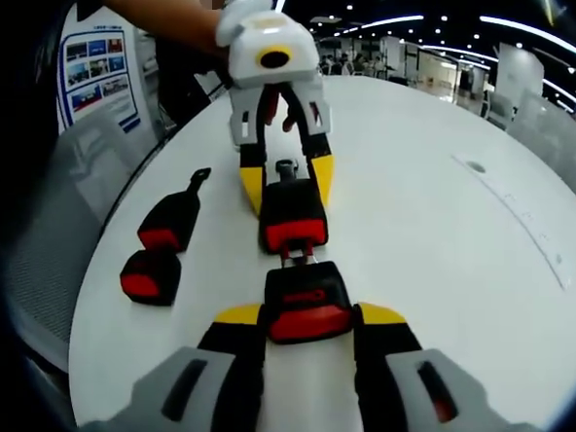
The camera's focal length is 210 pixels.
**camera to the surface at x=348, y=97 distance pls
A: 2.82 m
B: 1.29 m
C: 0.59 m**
C

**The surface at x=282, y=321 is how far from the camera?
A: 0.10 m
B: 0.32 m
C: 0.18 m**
A

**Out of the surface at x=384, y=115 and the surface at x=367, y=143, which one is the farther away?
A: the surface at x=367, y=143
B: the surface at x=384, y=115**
B

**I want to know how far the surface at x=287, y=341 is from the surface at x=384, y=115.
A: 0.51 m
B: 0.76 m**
A

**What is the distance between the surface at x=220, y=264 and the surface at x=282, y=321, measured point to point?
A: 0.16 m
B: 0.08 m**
B

